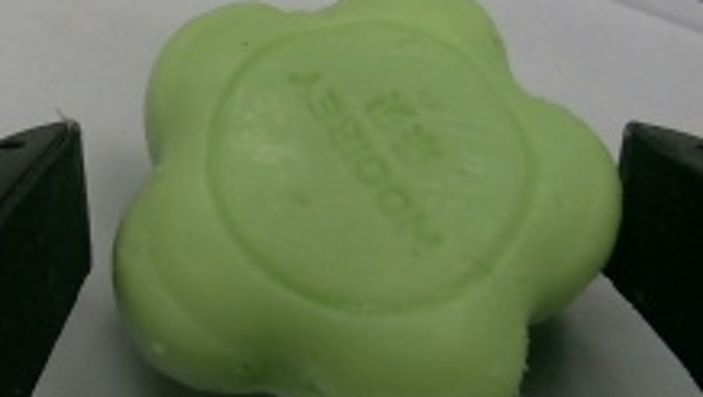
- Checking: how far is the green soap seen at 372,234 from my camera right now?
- Close to 0.080 metres.
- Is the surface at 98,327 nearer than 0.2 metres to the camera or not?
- Yes
